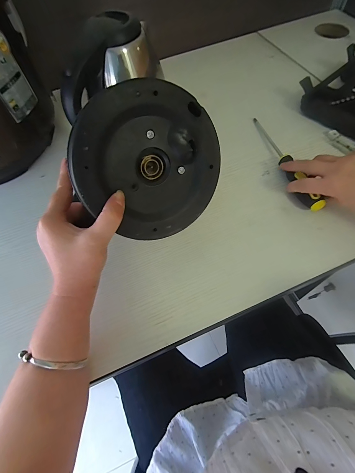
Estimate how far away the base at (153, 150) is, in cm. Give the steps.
Edge pixels: (143, 78), (143, 241)
Actual size ≈ 16.2 cm
Apparent size = 241 - 78 = 163 px
Focal length ≈ 250 px
Depth = focal length · actual size / apparent size = 250 · 16.2 / 163 = 24.8 cm
